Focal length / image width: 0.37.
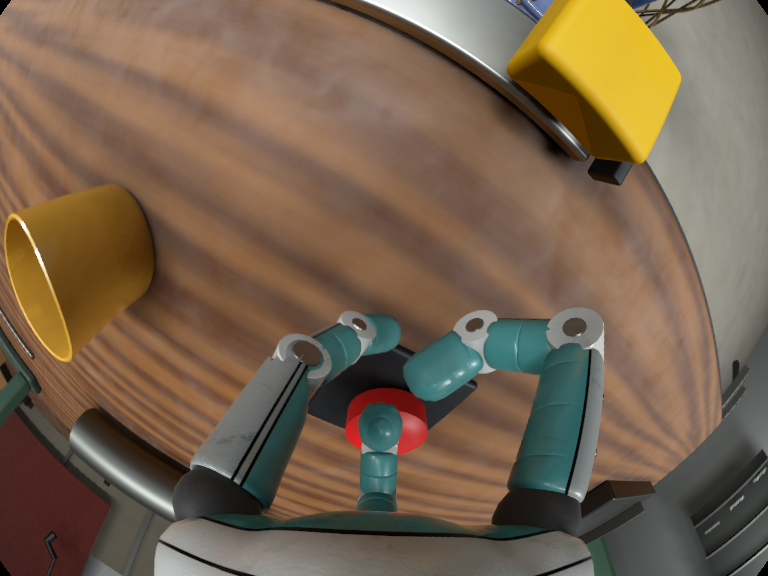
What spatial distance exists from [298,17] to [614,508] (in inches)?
33.92

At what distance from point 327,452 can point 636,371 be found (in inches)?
12.99

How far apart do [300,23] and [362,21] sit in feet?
0.109

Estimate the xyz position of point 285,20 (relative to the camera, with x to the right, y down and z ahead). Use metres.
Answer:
(-0.053, -0.143, 0.097)

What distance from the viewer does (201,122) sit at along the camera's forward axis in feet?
0.398

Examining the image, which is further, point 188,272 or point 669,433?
point 669,433

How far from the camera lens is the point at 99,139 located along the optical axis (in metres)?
0.116

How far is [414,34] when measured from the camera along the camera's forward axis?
0.098 metres

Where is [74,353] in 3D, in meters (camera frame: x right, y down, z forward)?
(-0.183, 0.039, 0.092)

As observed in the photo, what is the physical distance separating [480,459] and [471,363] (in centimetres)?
24.2

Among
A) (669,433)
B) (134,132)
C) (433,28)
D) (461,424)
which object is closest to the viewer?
(433,28)

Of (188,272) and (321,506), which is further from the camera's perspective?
(321,506)

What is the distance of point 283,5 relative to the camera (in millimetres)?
92

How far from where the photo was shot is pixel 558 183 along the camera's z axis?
0.440 feet

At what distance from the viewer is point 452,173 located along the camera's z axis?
0.136m

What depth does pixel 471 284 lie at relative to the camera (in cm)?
16.4

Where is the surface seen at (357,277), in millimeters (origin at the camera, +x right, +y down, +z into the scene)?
(-15, -6, 163)

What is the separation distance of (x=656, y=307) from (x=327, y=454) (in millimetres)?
344

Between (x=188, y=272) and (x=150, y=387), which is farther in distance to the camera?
(x=150, y=387)

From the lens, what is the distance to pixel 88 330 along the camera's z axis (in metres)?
0.100

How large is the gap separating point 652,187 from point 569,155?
0.086 m

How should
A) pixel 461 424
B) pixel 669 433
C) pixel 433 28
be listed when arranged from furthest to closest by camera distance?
pixel 669 433, pixel 461 424, pixel 433 28

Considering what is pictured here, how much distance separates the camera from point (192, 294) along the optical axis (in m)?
0.171
